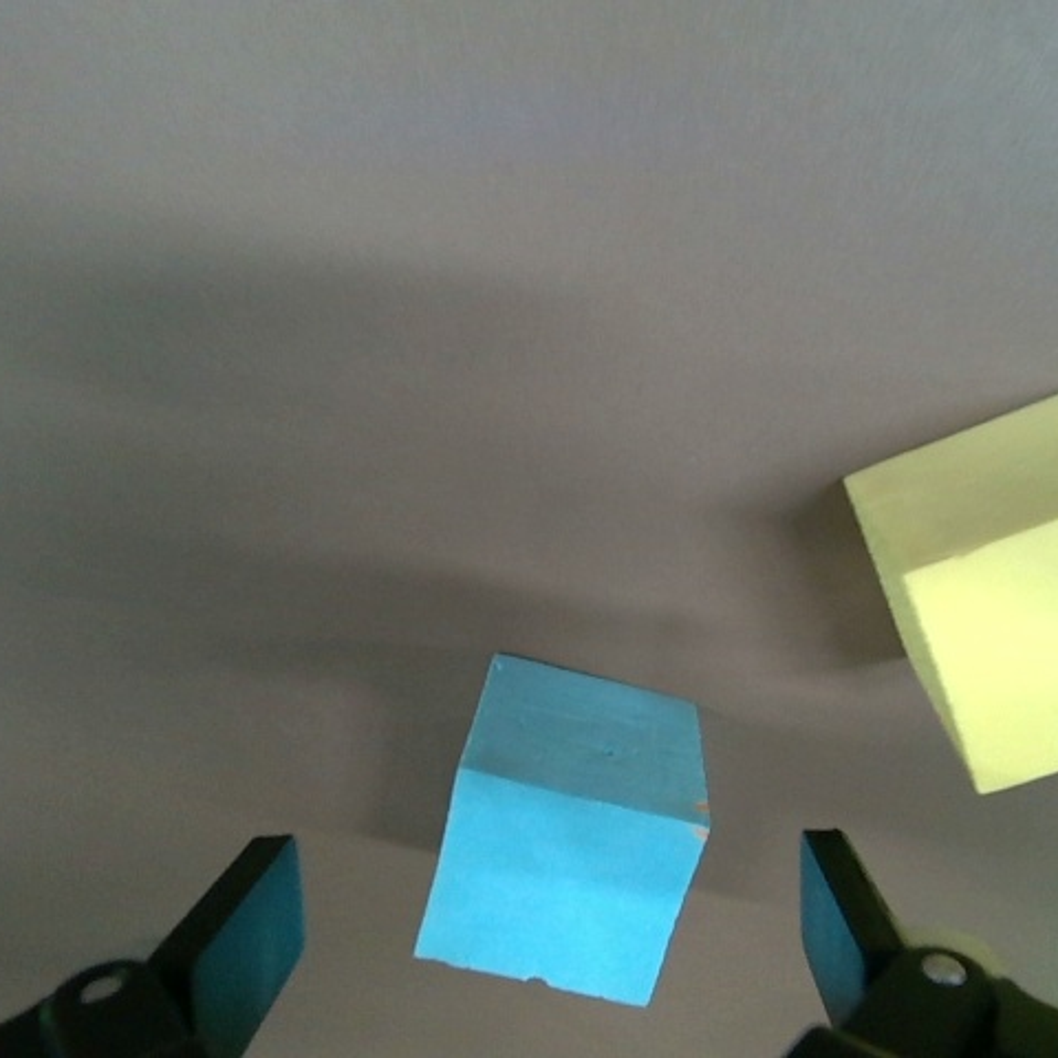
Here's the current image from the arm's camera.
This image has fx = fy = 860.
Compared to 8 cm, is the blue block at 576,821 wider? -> no
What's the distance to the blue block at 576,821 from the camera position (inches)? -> 7.7
